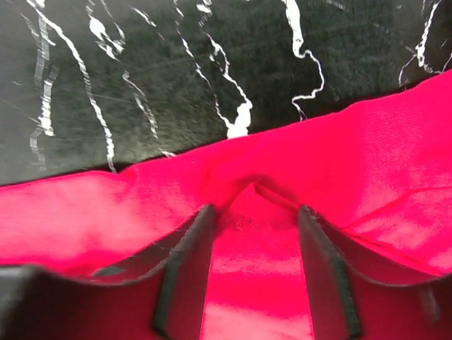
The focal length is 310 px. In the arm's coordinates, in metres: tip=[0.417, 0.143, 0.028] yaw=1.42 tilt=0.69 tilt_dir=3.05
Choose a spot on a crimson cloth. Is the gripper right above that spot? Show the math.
Crimson cloth: pixel (405, 170)
Going straight down, the gripper lands at: (255, 212)
Error right in the image ≈ 0.070 m
Error up in the image ≈ 0.021 m
Image right, in the arm's axes = (cos(yaw), sin(yaw)) = (cos(1.42), sin(1.42)) = (0.150, 0.989)
Image up, in the arm's axes = (-sin(yaw), cos(yaw)) = (-0.989, 0.150)
Move = error right × image right + error up × image up = 0.070 × (0.150, 0.989) + 0.021 × (-0.989, 0.150) = (-0.010, 0.072) m
Goal = tip + move = (0.417, 0.143) + (-0.010, 0.072) = (0.407, 0.215) m
Distance to move = √((-0.010)² + 0.072²) = 0.073 m
Lined up (within 0.02 m)? 0.073 ≥ 0.02, so no
